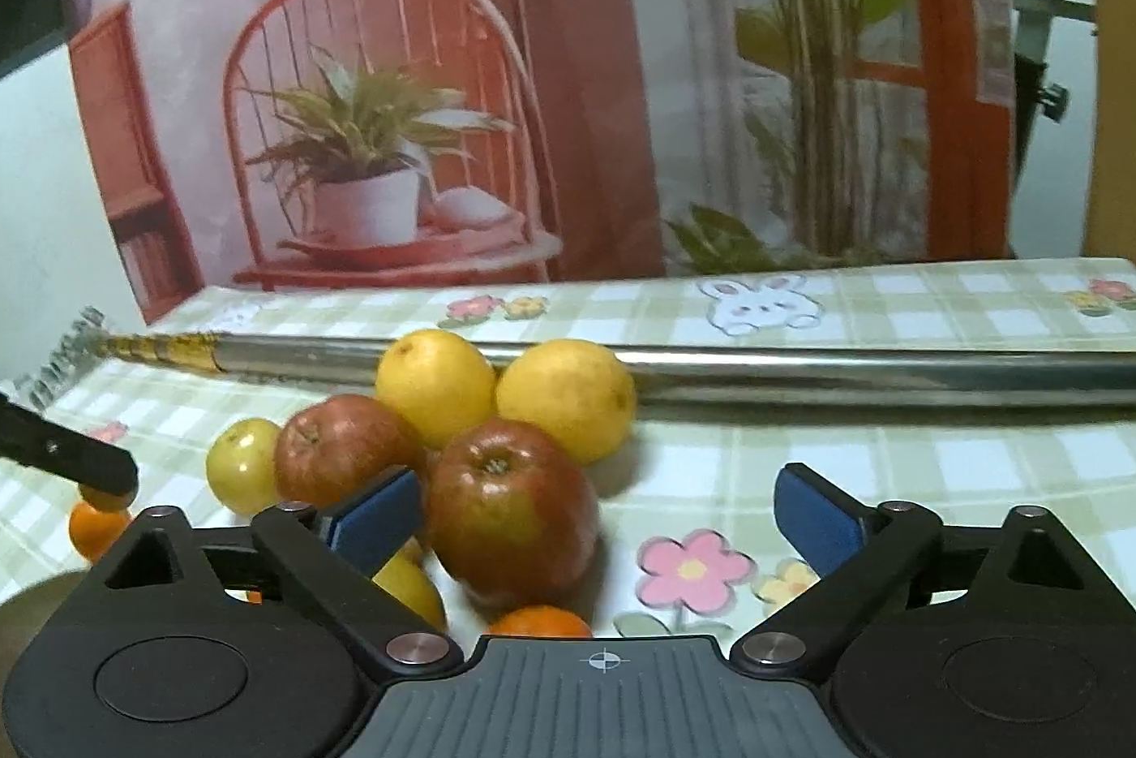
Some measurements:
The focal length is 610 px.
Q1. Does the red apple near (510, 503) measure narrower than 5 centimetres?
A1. no

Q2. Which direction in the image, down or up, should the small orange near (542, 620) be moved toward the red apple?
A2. up

